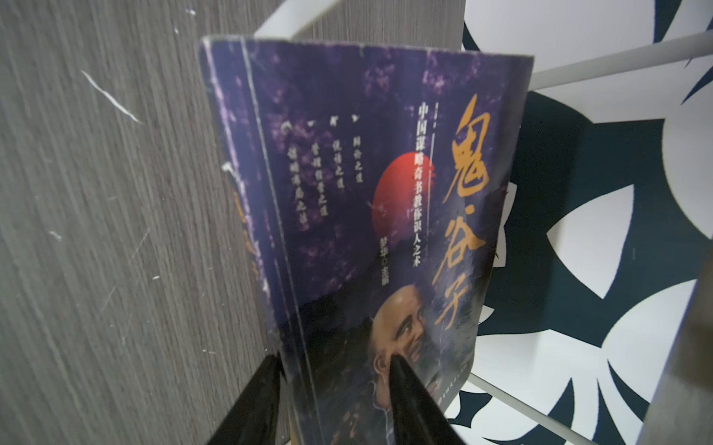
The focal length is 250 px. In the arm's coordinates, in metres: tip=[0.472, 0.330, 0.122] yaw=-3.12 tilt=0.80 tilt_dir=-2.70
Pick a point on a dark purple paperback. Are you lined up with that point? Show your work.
Dark purple paperback: at (370, 138)
Spot straight below the gripper: (242, 284)
Offset right in the picture ≈ 0.001 m
Offset up in the picture ≈ 0.077 m
Picture right, in the arm's axes = (cos(yaw), sin(yaw)) = (cos(-3.12), sin(-3.12)) = (-1.000, -0.022)
Picture up, in the arm's axes = (-sin(yaw), cos(yaw)) = (0.022, -1.000)
Move = offset right * picture right + offset up * picture up = 0.001 * (-1.000, -0.022) + 0.077 * (0.022, -1.000) = (0.001, -0.077) m
Goal = tip + move = (0.472, 0.330) + (0.001, -0.077) = (0.473, 0.253) m
Distance to move = sqrt(0.001^2 + (-0.077)^2) = 0.077 m
Lined up (within 0.02 m)? 0.077 >= 0.02, so no
